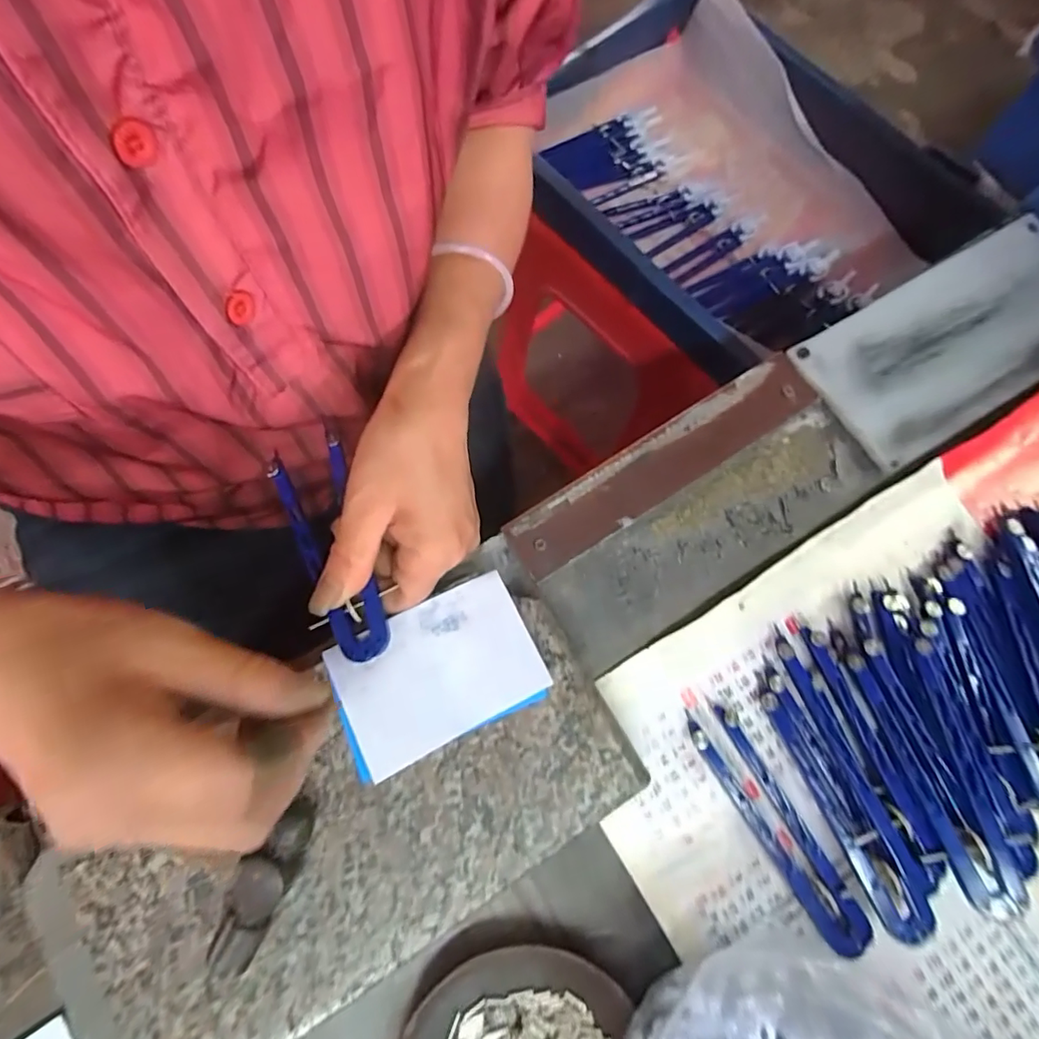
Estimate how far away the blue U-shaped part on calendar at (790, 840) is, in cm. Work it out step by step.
Opposite edges: (687, 691), (861, 953)
True size ≈ 15.7 cm
Apparent size = √((861 − 687)² + (953 − 691)²) = 315 px
Focal length ≈ 520 px
Distance = focal length × true size / apparent size = 520 × 15.7 / 315 = 25.9 cm
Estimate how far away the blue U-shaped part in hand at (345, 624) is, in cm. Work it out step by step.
Opposite edges: (276, 458), (356, 663)
True size ≈ 11.2 cm
Apparent size = √((356 − 276)² + (663 − 458)²) = 220 px
Distance = focal length × true size / apparent size = 520 × 11.2 / 220 = 26.5 cm
